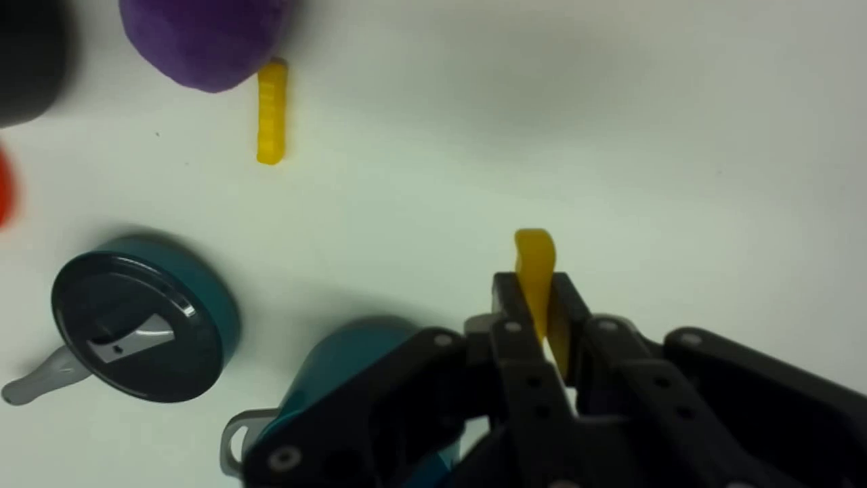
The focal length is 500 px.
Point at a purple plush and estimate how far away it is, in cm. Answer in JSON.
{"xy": [206, 39], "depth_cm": 19.1}
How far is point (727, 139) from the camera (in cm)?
23.7
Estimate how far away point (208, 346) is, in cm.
30.0
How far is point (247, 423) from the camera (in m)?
0.352
